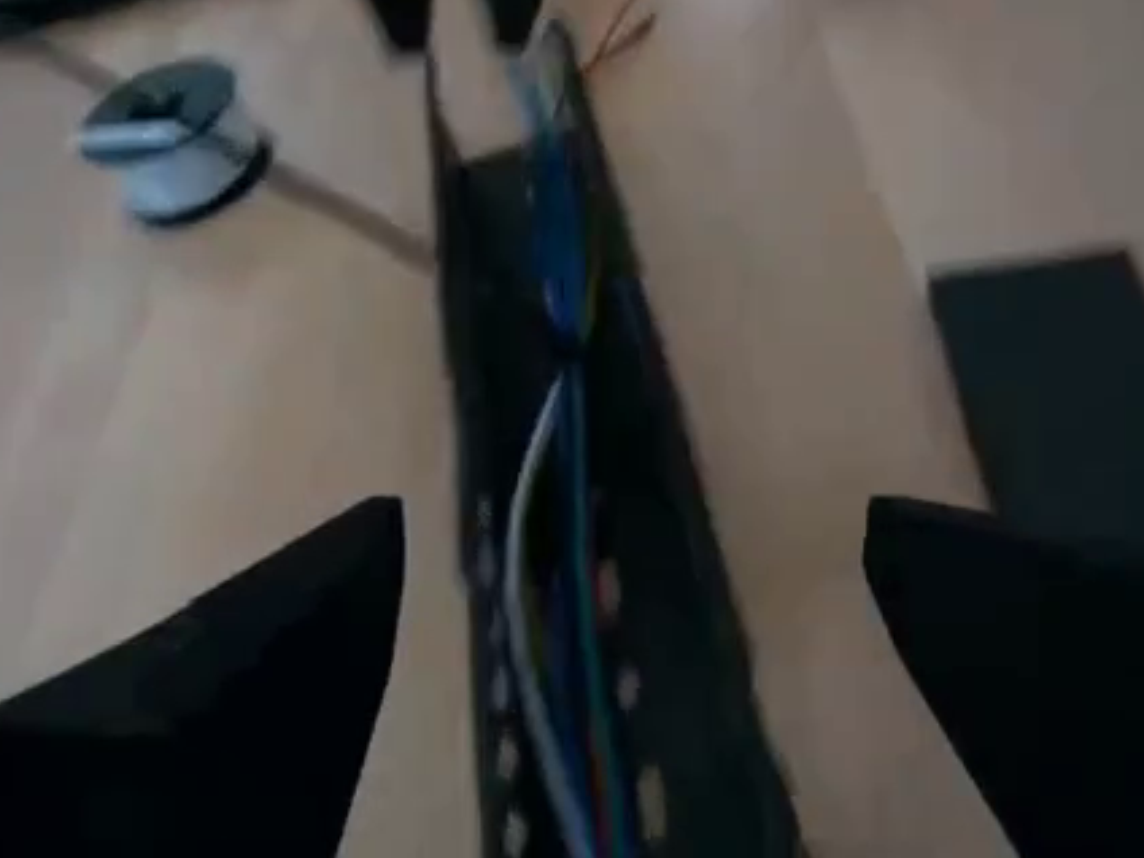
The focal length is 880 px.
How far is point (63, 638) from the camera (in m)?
0.238
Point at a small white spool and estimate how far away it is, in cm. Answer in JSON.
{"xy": [171, 136], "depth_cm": 32.6}
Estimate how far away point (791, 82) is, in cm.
30.8
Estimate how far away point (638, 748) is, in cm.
17.8
